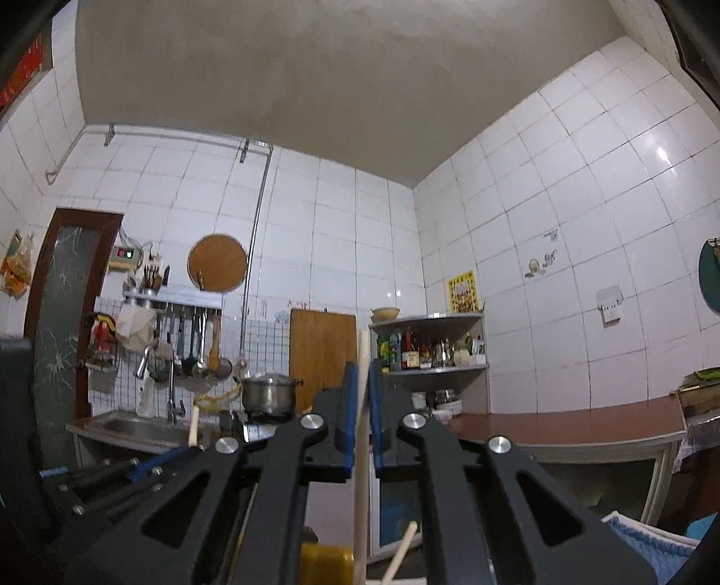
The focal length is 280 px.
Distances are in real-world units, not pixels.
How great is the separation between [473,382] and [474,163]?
1584 mm

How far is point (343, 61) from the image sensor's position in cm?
122.8

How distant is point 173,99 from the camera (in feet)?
4.006

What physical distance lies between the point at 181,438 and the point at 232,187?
1.537 metres

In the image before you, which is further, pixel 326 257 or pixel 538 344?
pixel 326 257

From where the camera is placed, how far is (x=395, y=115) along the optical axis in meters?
1.668

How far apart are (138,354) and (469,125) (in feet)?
8.700

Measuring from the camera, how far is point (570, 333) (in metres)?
1.112

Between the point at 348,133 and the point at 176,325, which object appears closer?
the point at 176,325

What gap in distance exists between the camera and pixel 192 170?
59.18 inches

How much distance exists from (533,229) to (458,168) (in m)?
0.912

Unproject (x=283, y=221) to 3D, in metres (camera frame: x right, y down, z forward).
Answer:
(-0.515, -0.494, 1.754)

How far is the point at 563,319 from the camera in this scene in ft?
3.812

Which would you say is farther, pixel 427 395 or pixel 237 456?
pixel 427 395

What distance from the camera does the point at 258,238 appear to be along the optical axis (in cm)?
163.4

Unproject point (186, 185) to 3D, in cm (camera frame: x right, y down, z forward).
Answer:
(-114.9, -73.1, 146.3)

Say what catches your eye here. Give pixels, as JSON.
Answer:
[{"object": "yellow holder", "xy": [324, 562]}]

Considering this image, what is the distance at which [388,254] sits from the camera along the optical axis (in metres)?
2.120
